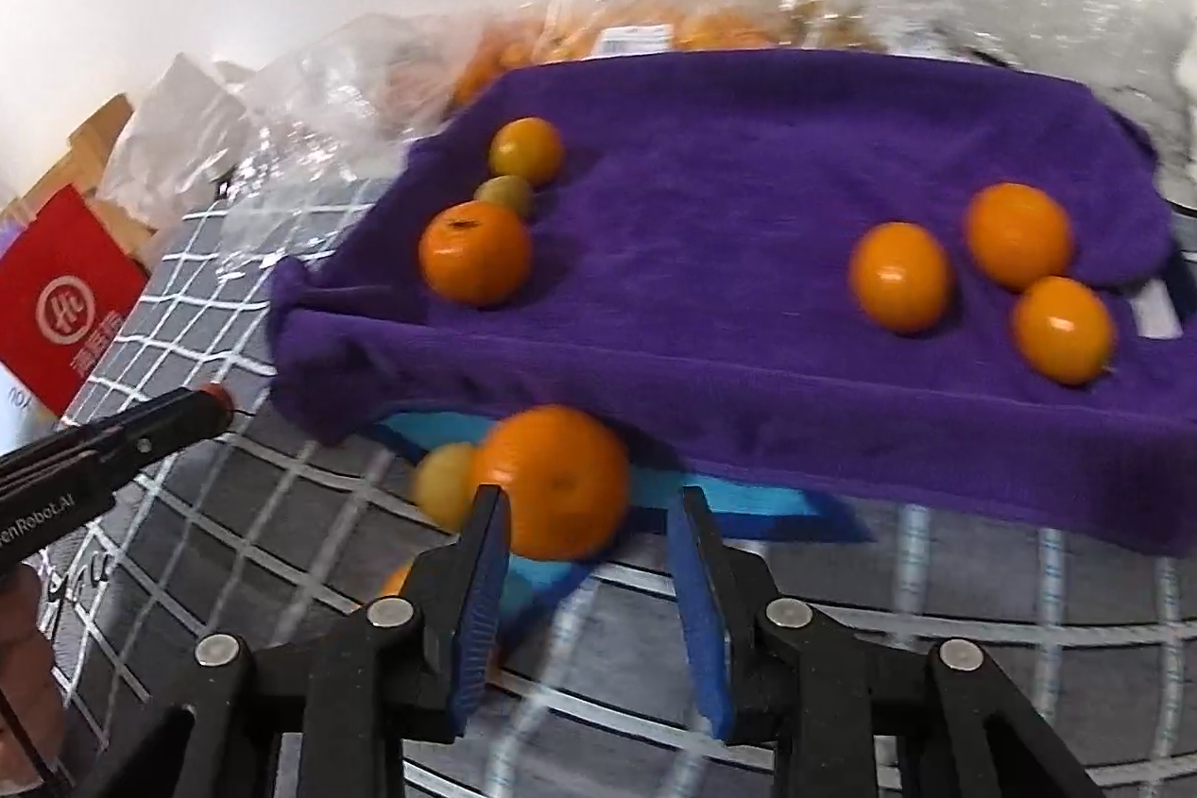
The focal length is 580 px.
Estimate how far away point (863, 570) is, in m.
0.129
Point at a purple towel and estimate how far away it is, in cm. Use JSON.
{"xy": [684, 306], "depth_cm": 20.0}
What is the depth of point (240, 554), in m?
0.179
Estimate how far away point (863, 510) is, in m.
0.139
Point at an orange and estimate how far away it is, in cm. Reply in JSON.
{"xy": [558, 468], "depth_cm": 13.8}
